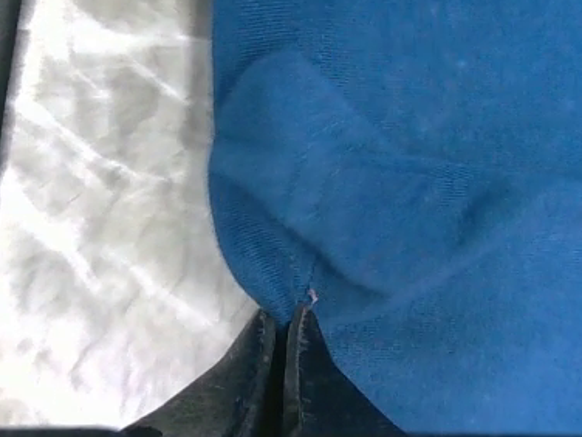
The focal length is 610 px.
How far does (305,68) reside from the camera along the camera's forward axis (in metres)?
0.143

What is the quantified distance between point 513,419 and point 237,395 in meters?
0.103

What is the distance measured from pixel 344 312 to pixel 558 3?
8.8 cm

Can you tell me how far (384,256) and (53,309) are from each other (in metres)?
0.091

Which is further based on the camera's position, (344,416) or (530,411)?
(530,411)

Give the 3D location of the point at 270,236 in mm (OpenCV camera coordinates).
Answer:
(-5, 5, 151)

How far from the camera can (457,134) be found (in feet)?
0.480

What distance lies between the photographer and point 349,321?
156 millimetres

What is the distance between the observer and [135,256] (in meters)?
0.162

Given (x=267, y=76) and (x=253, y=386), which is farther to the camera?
(x=267, y=76)

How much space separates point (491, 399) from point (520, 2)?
0.100 m

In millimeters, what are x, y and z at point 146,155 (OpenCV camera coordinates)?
(-36, -16, 155)

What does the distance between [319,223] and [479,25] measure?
59 millimetres

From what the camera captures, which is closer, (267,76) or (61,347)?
(267,76)

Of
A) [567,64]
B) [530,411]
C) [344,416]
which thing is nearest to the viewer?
[344,416]

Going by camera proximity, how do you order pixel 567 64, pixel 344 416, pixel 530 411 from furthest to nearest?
pixel 530 411 > pixel 567 64 > pixel 344 416

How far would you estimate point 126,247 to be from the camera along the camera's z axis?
6.36 inches

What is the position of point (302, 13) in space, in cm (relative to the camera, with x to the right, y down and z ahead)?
(0.3, -4.7, 14.1)

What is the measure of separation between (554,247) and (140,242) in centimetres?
10.6

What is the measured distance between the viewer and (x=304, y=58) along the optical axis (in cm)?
14.3

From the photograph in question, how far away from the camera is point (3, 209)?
0.160 m

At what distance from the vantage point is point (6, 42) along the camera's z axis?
14.7 centimetres

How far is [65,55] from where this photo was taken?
148 millimetres
